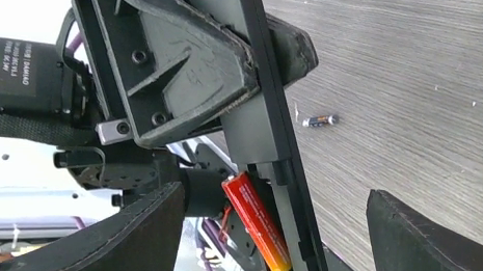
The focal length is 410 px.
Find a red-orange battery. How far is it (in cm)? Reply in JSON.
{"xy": [257, 227], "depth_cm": 15.5}
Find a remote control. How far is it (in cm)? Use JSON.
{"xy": [261, 95], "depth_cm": 13.7}
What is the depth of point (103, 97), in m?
0.190
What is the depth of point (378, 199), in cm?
13.3
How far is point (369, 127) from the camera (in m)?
0.367
